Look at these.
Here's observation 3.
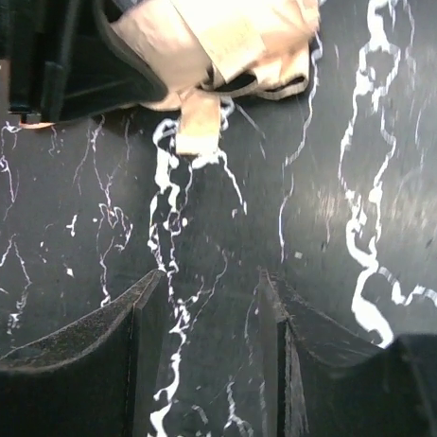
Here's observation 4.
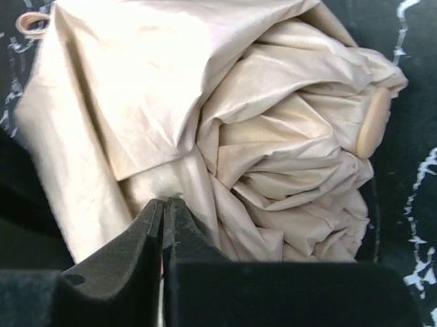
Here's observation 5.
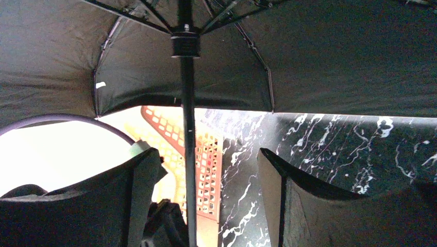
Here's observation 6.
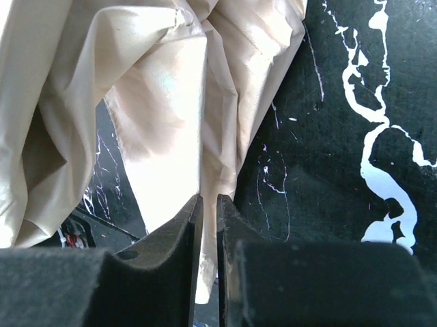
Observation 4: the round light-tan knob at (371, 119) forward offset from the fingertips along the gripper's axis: 0.4 inches
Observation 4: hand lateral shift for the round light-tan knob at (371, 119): 2.7 inches to the right
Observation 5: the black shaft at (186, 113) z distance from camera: 6.8 inches
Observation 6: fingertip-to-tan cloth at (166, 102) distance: 2.1 inches
